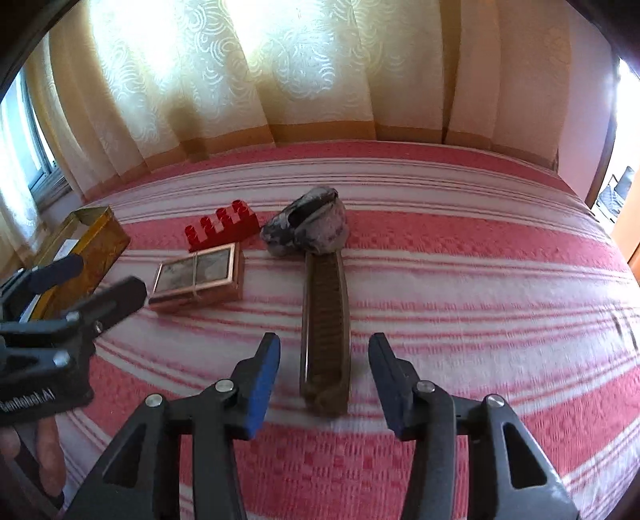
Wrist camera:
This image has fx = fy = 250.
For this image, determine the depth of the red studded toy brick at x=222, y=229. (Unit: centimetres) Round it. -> 18 cm
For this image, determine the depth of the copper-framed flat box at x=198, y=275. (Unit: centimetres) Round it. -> 15 cm
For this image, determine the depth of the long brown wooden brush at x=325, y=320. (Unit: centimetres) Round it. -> 12 cm
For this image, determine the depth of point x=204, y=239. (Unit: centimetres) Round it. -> 18 cm
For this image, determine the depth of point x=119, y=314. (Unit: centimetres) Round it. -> 9 cm
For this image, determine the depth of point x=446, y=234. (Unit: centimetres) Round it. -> 18 cm
